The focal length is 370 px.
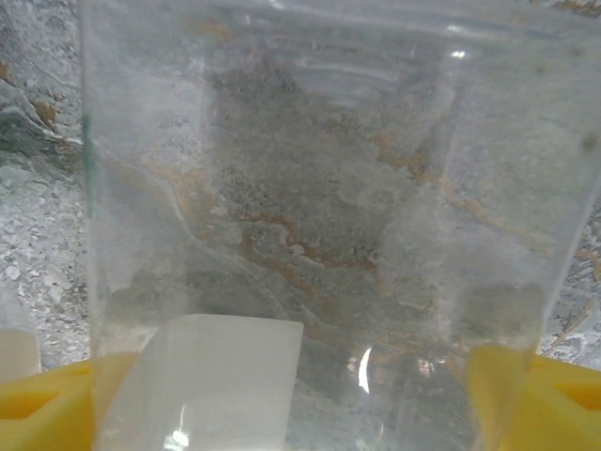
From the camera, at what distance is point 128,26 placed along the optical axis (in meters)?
0.083

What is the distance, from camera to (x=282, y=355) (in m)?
0.105

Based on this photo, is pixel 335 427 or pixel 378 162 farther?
pixel 335 427

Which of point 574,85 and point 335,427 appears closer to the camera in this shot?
point 574,85

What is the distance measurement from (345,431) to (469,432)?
0.124ft

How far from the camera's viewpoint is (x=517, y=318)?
0.100m

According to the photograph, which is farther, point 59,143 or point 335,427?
point 335,427

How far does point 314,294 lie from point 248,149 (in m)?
0.042

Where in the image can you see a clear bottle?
(329,216)

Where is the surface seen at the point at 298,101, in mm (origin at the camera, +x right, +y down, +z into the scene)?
(-1, -29, 86)

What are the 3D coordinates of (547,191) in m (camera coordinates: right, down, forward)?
(0.061, -0.009, 0.090)

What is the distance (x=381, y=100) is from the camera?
3.36 inches

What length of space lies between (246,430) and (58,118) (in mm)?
100

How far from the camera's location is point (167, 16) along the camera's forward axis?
8.2cm

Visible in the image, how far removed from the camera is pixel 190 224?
0.314 ft

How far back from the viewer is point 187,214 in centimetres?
9.5

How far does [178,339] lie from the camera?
0.336 feet
